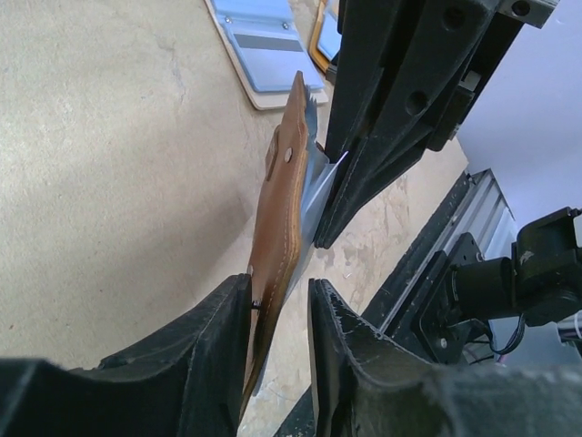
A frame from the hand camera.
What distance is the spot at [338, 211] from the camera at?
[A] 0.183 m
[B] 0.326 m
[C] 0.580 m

[A] 0.183 m

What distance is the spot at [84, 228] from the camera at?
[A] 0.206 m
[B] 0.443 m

[A] 0.206 m

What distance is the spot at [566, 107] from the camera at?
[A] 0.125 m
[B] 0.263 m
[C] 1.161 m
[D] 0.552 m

[D] 0.552 m

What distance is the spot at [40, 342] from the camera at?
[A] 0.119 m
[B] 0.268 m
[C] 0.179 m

[C] 0.179 m

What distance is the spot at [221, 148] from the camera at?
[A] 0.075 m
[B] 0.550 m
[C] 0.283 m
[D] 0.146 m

[C] 0.283 m

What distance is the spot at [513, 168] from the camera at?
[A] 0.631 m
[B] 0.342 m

[A] 0.631 m

